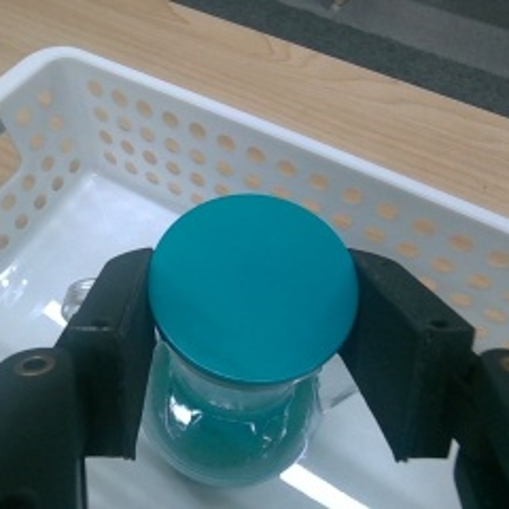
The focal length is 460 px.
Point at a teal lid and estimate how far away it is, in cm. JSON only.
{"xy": [253, 281], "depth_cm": 8.6}
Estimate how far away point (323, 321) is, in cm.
8.2
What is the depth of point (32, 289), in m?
0.229
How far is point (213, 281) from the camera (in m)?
0.086
